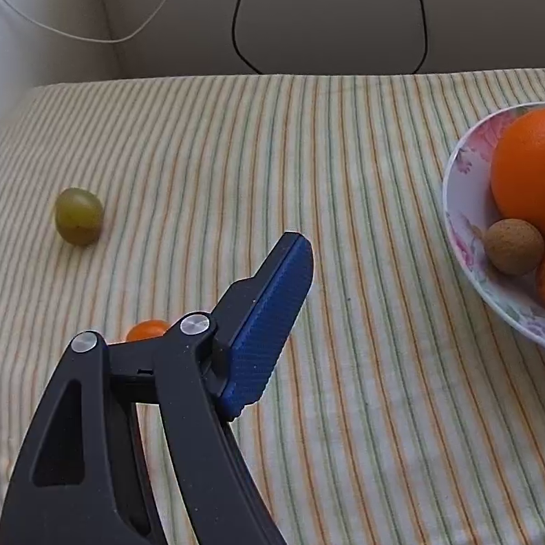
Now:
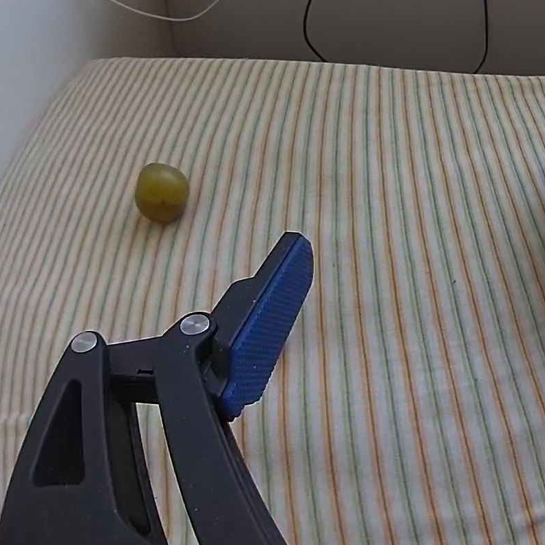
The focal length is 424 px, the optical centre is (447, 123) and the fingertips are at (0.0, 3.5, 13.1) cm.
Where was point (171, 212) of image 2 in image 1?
[88, 235]
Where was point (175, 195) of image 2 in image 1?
[89, 219]
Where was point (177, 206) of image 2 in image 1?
[93, 229]
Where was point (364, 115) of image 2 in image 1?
[270, 128]
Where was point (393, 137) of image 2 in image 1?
[298, 149]
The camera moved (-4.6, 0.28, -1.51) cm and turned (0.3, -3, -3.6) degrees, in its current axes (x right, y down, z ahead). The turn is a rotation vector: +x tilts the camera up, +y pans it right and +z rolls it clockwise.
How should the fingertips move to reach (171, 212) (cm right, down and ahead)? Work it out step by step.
In image 1: (88, 235)
Lens distortion: too large to triangulate
Depth by eye ~ 19.0 cm
Right of the camera ~ -14.9 cm
Down from the camera ~ 4.8 cm
From the fingertips = (right, down, depth) - fingertips = (-14.9, 4.8, 19.0) - (0.0, 3.5, 13.1) = (-14.9, 1.3, 5.9) cm
If I closed now, would that point be between the fingertips? no
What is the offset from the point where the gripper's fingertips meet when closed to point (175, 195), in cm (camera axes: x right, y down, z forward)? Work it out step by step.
In image 1: (89, 219)
Lens distortion: too large to triangulate
Depth by eye ~ 19.0 cm
Right of the camera ~ -14.5 cm
Down from the camera ~ 3.8 cm
From the fingertips = (right, down, depth) - fingertips = (-14.5, 3.8, 19.0) - (0.0, 3.5, 13.1) = (-14.5, 0.3, 5.9) cm
If I closed now, would that point be between the fingertips? no
